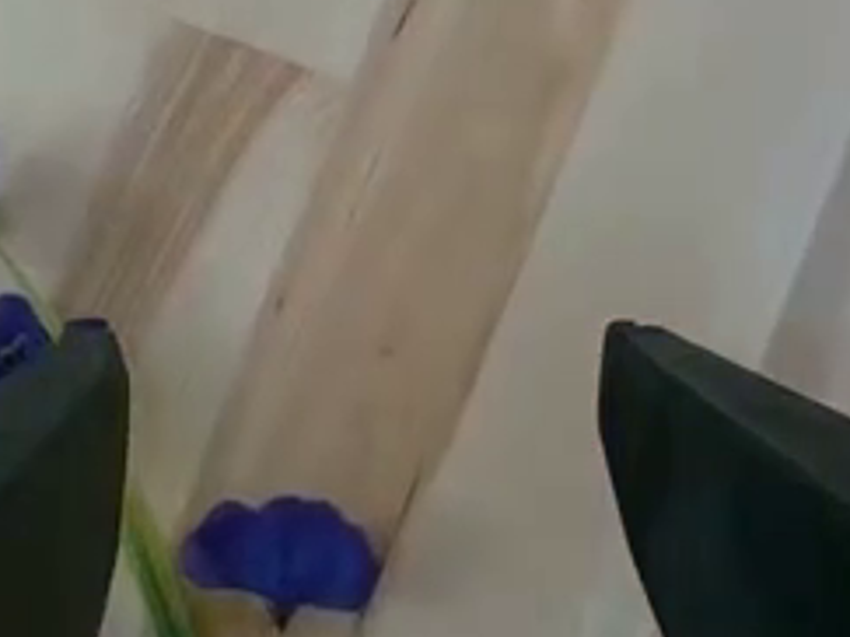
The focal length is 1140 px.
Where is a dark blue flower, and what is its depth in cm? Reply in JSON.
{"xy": [281, 551], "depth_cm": 20.8}
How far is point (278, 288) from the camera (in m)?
0.222
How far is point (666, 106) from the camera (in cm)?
20.3
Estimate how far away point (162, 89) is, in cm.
23.4
